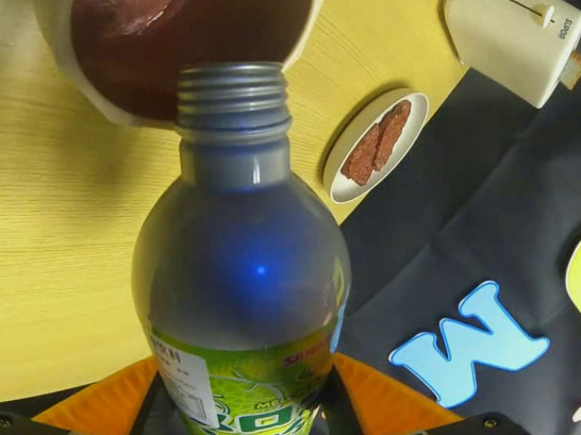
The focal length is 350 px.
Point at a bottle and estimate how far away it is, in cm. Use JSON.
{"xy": [242, 290], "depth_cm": 7.7}
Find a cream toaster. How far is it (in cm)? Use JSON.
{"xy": [513, 33], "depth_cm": 24.7}
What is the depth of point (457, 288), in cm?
62.5
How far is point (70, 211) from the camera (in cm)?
24.2
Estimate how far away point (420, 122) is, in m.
0.483
